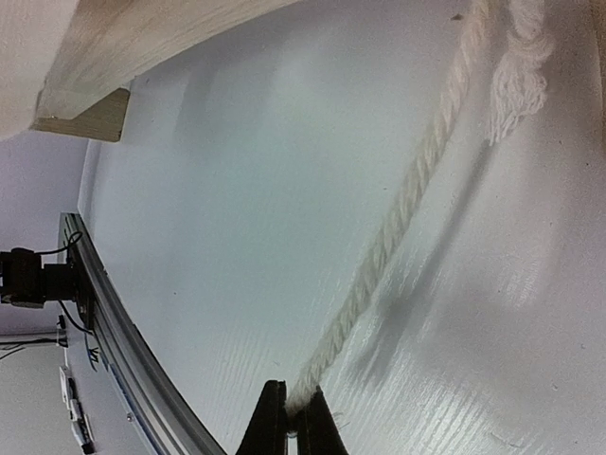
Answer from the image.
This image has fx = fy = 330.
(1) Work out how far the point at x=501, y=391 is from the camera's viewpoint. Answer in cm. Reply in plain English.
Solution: 9.4 centimetres.
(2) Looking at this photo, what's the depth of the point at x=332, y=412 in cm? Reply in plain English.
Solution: 14.5 centimetres from the camera.
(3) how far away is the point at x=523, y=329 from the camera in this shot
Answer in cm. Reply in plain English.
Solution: It's roughly 9.2 centimetres from the lens.
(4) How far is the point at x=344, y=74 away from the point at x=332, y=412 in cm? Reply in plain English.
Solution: Best guess: 17.0 centimetres.
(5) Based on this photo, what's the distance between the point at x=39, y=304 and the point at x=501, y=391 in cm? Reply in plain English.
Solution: They're about 56.4 centimetres apart.
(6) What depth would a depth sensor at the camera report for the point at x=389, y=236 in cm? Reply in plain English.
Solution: I'd say 13.0 centimetres.
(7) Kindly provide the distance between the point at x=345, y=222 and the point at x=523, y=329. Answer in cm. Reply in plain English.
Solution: Looks like 8.9 centimetres.
